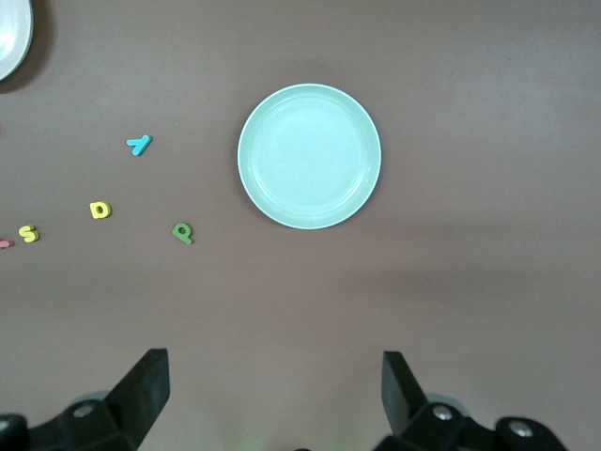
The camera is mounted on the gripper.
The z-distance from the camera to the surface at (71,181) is 53 centimetres.
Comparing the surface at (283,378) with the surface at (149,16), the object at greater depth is the surface at (283,378).
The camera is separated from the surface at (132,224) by 55 centimetres.
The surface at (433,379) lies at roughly 61 centimetres from the camera.
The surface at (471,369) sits 61 centimetres from the camera.
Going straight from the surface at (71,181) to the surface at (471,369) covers 70 centimetres.
